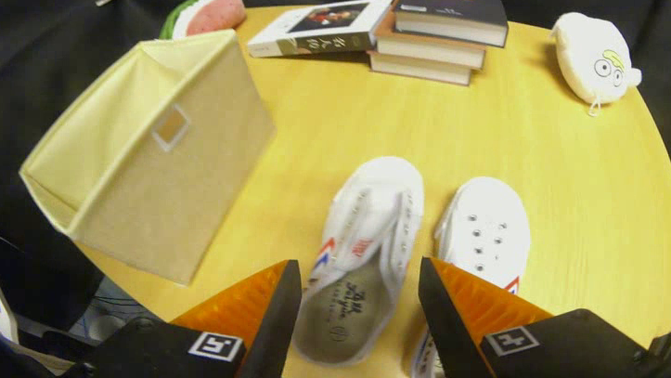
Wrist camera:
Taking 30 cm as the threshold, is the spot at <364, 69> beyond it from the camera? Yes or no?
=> Yes
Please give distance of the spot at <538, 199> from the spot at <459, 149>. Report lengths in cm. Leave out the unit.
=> 12.0
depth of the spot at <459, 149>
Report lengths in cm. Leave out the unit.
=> 34.7
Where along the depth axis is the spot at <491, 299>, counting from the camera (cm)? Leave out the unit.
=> 10.2
